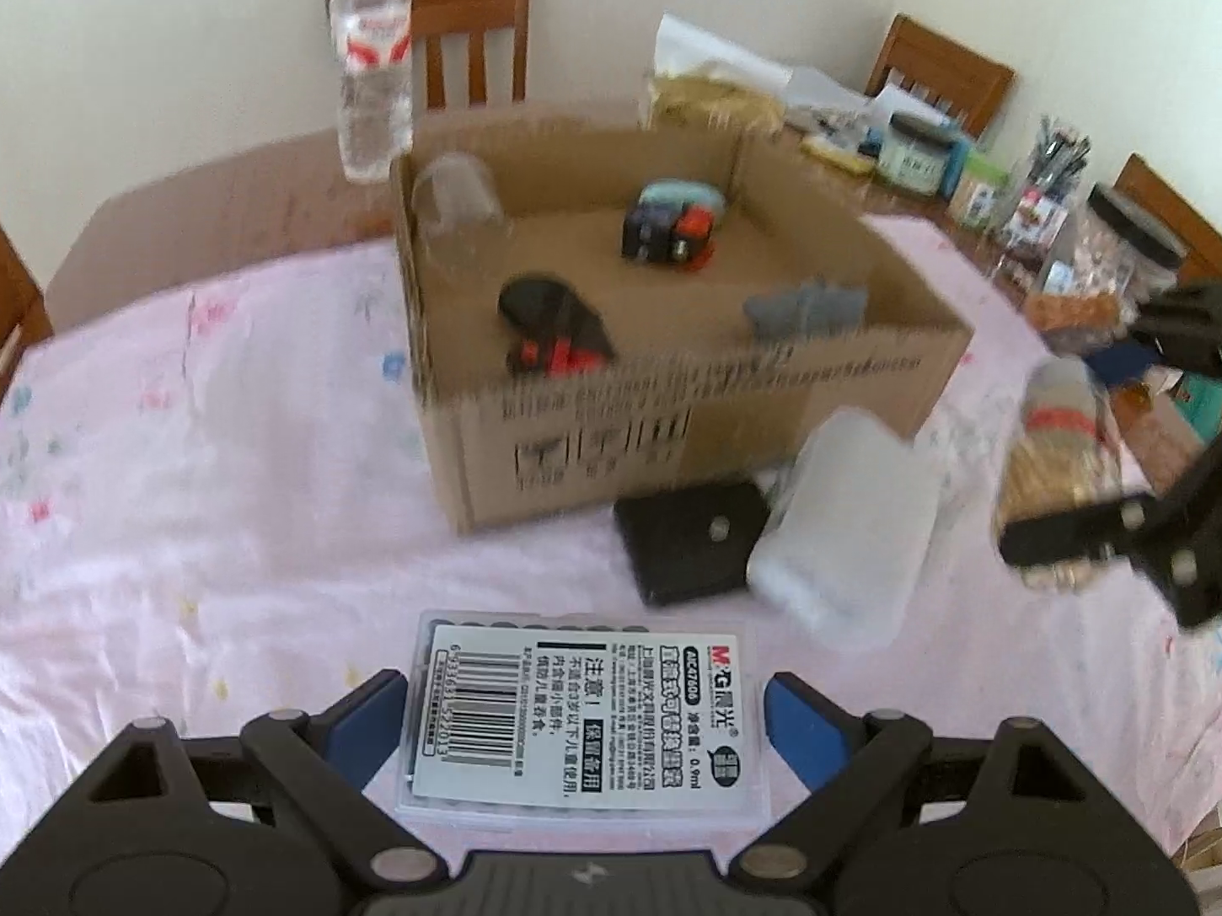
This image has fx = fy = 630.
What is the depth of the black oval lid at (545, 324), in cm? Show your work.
Physical size ≈ 4.5 cm
Edges: (509, 331), (599, 315)
Apparent size = √((599 - 509)² + (331 - 315)²) = 91 px
Distance from the camera = focal length × physical size / apparent size = 630 × 4.5 / 91 = 31.2 cm
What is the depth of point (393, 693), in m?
0.132
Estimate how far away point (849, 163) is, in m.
0.532
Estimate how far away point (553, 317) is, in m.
0.293
